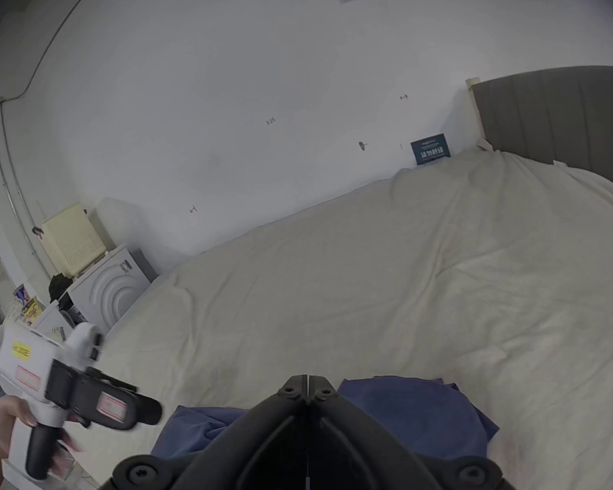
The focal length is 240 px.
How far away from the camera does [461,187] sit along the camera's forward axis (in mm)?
575

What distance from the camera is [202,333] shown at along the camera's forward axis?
50.1 cm

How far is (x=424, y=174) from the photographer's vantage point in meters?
0.83

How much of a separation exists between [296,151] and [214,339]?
3.016 feet

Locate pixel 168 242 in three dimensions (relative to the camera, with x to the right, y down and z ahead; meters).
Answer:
(-0.922, -0.036, 1.440)

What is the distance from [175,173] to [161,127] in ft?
0.97

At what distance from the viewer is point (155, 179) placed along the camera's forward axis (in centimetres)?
125.0

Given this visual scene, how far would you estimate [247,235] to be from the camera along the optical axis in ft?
3.80

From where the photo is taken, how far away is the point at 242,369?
352 millimetres

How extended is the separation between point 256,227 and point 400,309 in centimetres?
107.7

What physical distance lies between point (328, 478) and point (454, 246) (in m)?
0.42

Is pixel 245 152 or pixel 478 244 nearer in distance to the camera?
pixel 478 244

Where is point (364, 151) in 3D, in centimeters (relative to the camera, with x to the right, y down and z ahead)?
(26.9, -44.2, 104.6)

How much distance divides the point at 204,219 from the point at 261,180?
1.429 feet

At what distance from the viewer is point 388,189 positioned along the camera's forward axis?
0.84 m

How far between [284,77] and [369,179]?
62.8cm

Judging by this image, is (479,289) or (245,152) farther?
(245,152)

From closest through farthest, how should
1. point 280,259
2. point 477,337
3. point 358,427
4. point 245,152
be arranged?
1. point 358,427
2. point 477,337
3. point 280,259
4. point 245,152

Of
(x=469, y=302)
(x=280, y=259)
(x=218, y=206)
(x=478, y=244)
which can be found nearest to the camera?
(x=469, y=302)

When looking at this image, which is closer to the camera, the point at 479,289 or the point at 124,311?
the point at 479,289

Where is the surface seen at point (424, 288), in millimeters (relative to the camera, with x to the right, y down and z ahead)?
(181, 64, 332)

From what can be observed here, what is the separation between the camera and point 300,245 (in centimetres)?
71.4

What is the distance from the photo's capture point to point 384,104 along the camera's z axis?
3.071 feet
